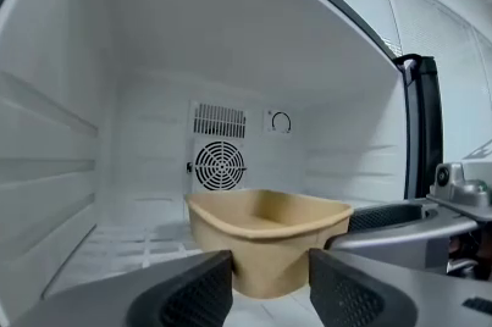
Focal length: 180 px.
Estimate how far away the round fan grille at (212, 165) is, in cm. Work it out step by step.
True size ≈ 7.8 cm
Opposite edges: (195, 165), (243, 165)
Apparent size = 243 - 195 = 48 px
Distance from the camera = focal length * true size / apparent size = 180 * 7.8 / 48 = 29.2 cm
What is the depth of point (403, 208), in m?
0.15
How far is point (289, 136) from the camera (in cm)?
37.6
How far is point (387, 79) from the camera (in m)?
0.23
